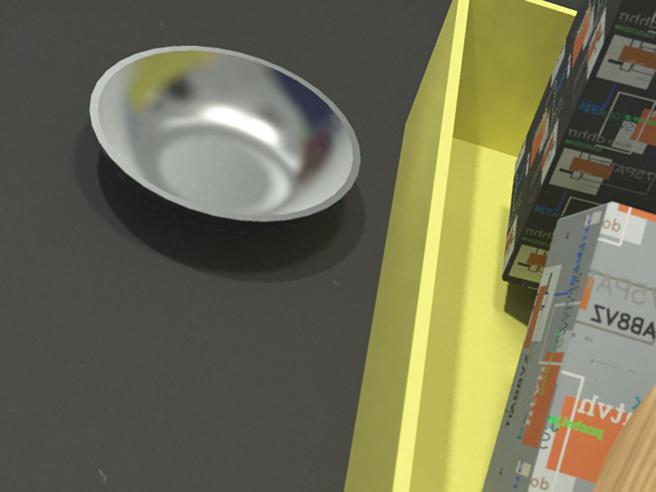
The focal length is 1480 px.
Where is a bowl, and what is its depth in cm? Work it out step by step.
Position in the image: (223, 138)
Opposite edges: (91, 100), (354, 179)
Apparent size = sqrt((354 - 91)^2 + (179 - 100)^2) = 275 px
Real size ≈ 10.1 cm
Depth = focal length * real size / apparent size = 1480 * 10.1 / 275 = 54.4 cm
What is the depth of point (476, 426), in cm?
50.1
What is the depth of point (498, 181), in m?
0.61
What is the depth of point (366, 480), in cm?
42.5
